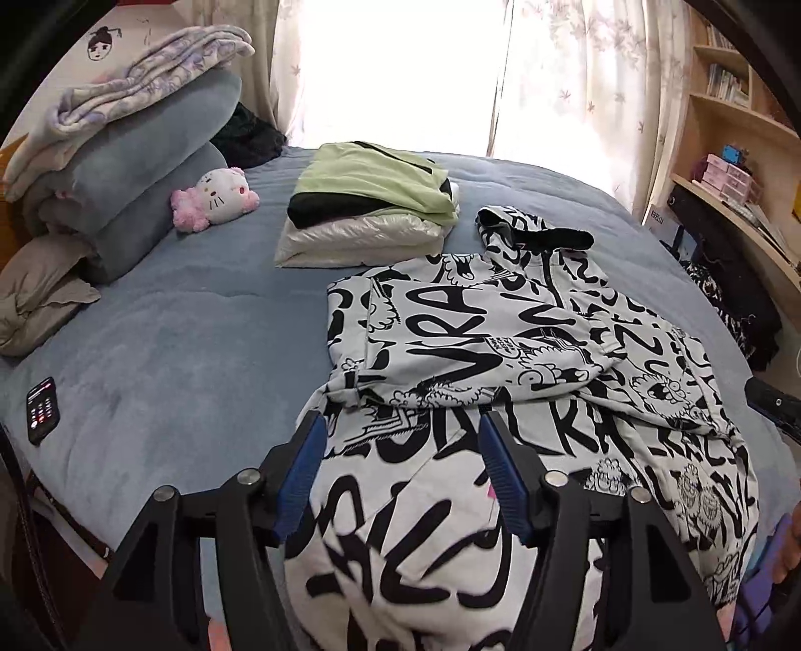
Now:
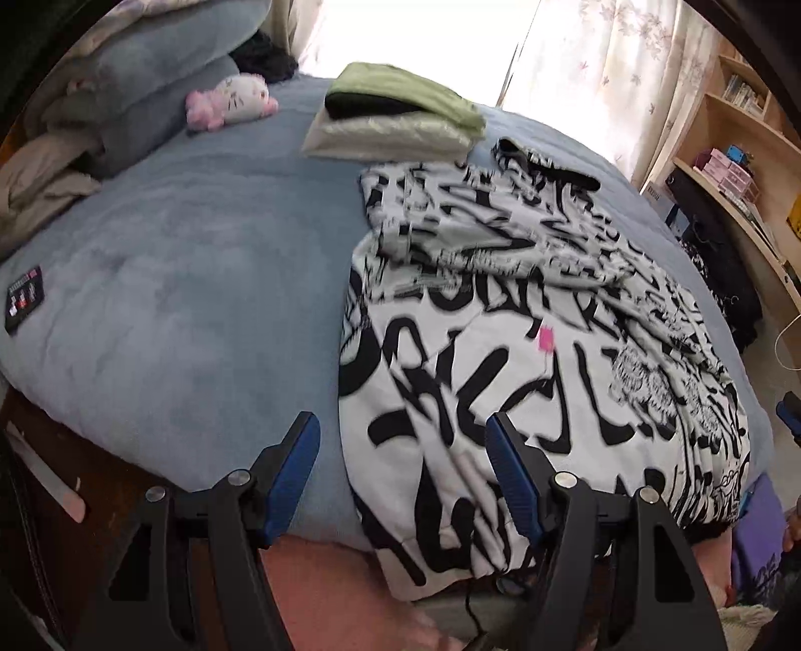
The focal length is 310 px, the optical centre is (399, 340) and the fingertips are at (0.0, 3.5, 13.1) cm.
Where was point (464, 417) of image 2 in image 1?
[389, 579]
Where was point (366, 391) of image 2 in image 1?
[303, 558]
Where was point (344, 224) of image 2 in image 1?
[305, 359]
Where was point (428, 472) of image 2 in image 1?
[353, 620]
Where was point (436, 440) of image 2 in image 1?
[359, 598]
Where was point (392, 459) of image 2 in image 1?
[325, 607]
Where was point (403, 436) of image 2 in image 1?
[333, 592]
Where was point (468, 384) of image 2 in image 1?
[400, 545]
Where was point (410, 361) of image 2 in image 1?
[345, 527]
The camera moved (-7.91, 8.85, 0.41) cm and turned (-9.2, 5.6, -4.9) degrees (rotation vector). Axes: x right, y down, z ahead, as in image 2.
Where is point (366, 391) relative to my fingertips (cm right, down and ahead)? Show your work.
In image 1: (303, 558)
Lens distortion: too large to triangulate
Depth ≈ 18.8 cm
Right of the camera = (x − centre x) × depth / focal length = (366 − 399) × 18.8 / 310 = -2.0 cm
Down from the camera = (y − centre y) × depth / focal length = (391 − 340) × 18.8 / 310 = 3.1 cm
From the fingertips = (right, down, depth) − fingertips = (-2.0, 3.1, 18.8) − (0.0, 3.5, 13.1) = (-2.0, -0.4, 5.7) cm
Is that point where the fingertips would close? no
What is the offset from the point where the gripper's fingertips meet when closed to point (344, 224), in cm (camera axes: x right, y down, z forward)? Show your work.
In image 1: (305, 359)
Lens distortion: too large to triangulate
Depth ≈ 32.6 cm
Right of the camera ≈ -6.1 cm
Down from the camera ≈ -13.0 cm
From the fingertips = (right, down, depth) − fingertips = (-6.1, -13.0, 32.6) − (0.0, 3.5, 13.1) = (-6.1, -16.5, 19.5) cm
Is that point where the fingertips would close? no
